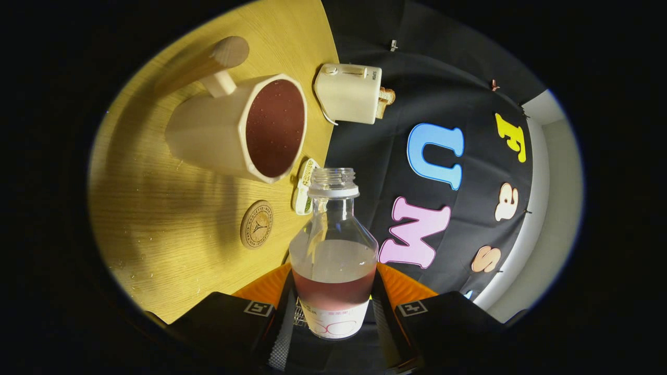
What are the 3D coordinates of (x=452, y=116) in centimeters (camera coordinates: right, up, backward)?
(54.9, 42.7, -60.2)

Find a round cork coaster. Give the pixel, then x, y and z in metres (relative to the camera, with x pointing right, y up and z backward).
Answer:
[256,225], at (-0.117, -0.051, -0.222)

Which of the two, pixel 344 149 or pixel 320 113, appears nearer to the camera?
pixel 320 113

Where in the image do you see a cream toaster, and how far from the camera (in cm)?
(349, 92), 30.1 cm

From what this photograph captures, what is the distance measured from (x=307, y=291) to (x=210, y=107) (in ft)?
0.483

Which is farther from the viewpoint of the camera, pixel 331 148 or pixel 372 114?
pixel 331 148

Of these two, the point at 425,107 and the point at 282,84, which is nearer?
the point at 282,84

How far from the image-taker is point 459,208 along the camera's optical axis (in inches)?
24.75

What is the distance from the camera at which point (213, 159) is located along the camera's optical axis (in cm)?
7.6

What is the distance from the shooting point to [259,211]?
0.228m

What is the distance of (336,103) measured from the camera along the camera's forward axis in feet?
1.167

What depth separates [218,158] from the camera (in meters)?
0.073

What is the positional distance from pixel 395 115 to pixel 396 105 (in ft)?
0.198

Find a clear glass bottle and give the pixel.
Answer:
[334,249]

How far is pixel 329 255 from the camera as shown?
95 mm

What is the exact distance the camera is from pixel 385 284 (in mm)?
98

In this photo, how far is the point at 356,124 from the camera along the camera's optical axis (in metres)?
0.653

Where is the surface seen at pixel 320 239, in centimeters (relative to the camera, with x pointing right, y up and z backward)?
(-1.0, -3.1, -9.9)

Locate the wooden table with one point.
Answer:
(172,249)

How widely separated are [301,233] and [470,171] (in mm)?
825

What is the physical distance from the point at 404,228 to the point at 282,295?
2.159 ft

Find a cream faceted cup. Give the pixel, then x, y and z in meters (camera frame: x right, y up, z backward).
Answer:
(239, 127), at (-0.042, 0.033, -0.059)
